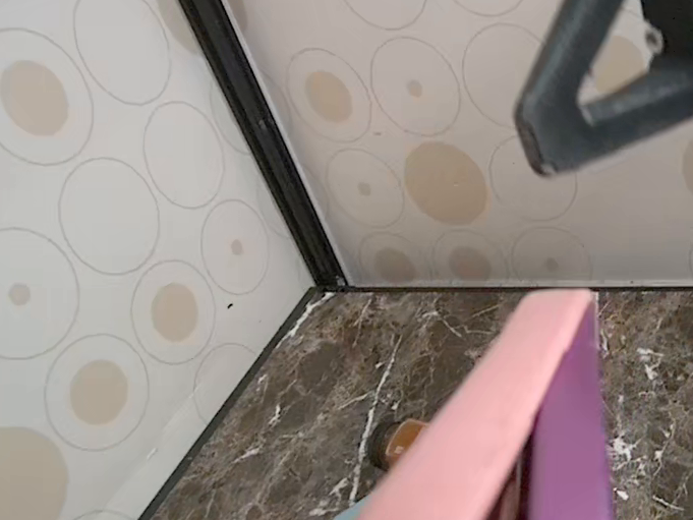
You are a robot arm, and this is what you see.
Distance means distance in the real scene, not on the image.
Between pixel 308,122 and pixel 412,401, the distance is 35 centimetres.
Measured from the camera, pixel 641,233 is 73 centimetres away.
Pixel 577,39 sits 13 centimetres from the camera.
Seen from the camera, pixel 80,206 lies at a depth of 75 centimetres.
distance from pixel 577,39 to pixel 380,395 is roughly 62 centimetres
As for pixel 277,477 and pixel 308,122, the farther away is pixel 308,122.
